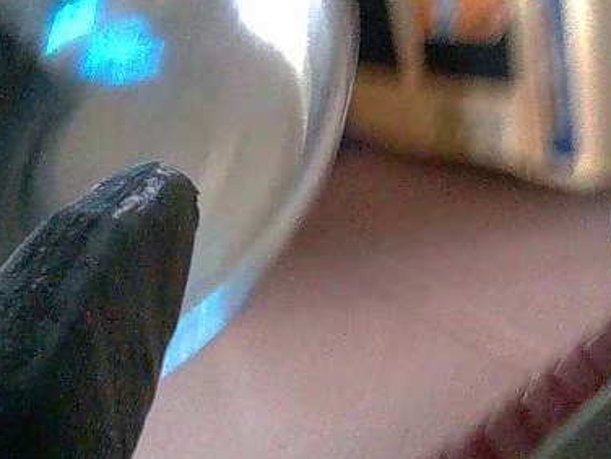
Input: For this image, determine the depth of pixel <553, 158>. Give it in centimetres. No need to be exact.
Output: 32 cm
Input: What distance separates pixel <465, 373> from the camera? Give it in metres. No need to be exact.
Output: 0.25 m
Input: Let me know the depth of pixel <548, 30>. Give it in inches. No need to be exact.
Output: 11 in
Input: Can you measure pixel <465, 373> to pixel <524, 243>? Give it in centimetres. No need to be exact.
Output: 9 cm
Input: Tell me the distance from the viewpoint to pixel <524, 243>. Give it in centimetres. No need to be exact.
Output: 31 cm
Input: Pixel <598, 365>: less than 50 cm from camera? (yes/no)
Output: yes
